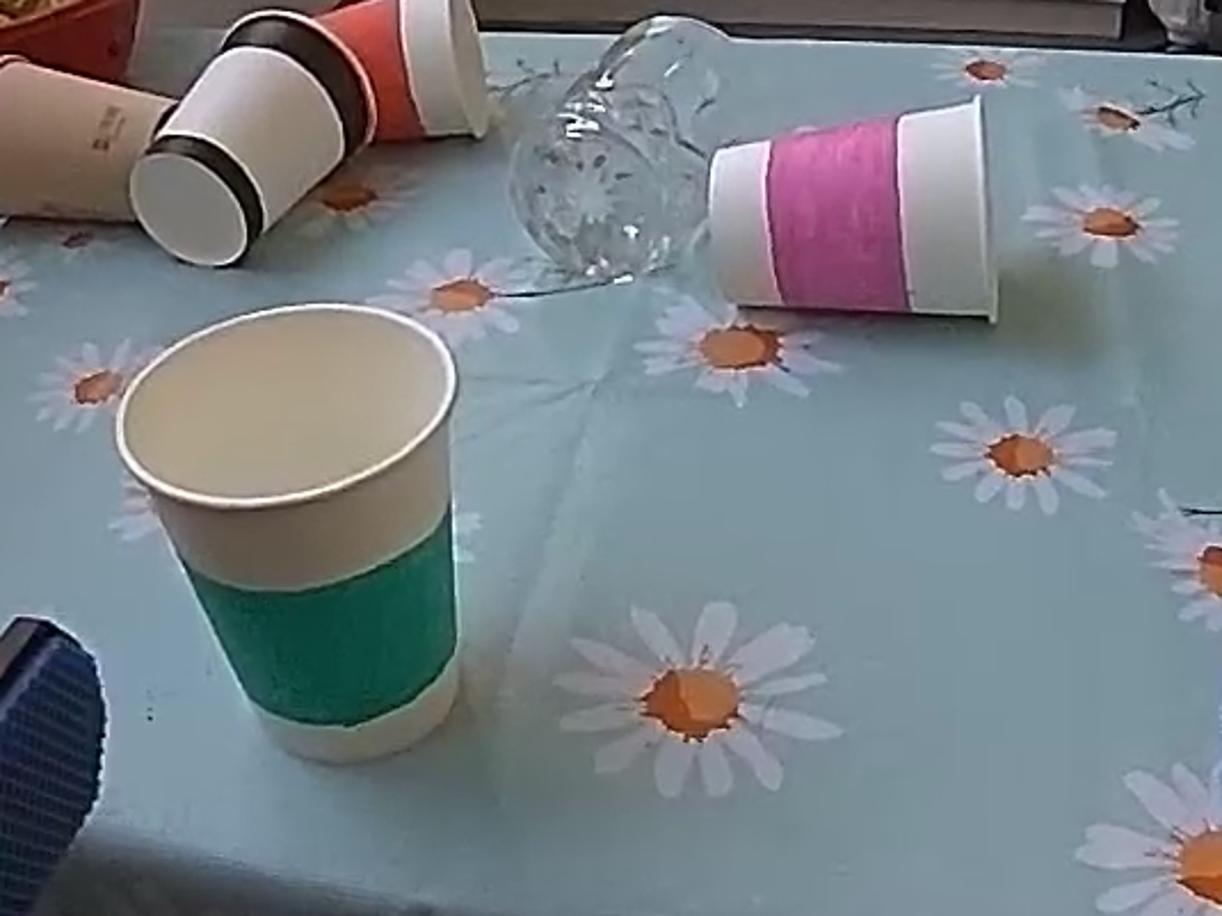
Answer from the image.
If the green-banded paper cup at (307, 528) were pushed directly toward the centre of the photo, which way would it move in the image, left or right?
right
Sweeping sideways from the photo's centre, which direction gets you to the edge without ever passing the pink-banded cup at (857, 213), left or right?
left
What sign is the black-banded white cup at (245, 145)'s horizontal offset from centre if rightward counts as positive, positive or negative?
negative
Which sideways nudge to the brown cup at (53, 140) is the risky one with the pink-banded cup at (857, 213) nearby, left or right from the camera's view?
right
If tape were laid horizontally from the left edge of the picture, which would it reach only using more tape, the brown cup at (53, 140) or the green-banded paper cup at (307, 528)?
the green-banded paper cup
